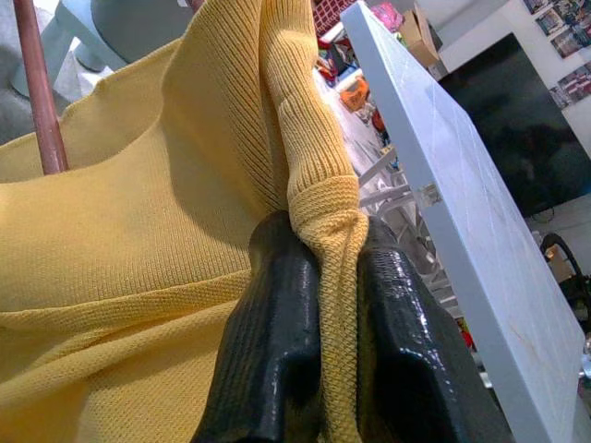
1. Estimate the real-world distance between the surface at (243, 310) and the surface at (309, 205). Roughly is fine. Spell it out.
twenty-four millimetres
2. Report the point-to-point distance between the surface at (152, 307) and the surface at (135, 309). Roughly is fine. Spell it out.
five millimetres
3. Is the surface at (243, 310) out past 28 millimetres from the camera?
yep
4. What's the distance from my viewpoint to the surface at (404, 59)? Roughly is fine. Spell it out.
seven hundred seventy-one millimetres
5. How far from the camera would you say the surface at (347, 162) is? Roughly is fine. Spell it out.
seventy-eight millimetres
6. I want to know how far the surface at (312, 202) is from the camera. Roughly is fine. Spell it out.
seventy-three millimetres
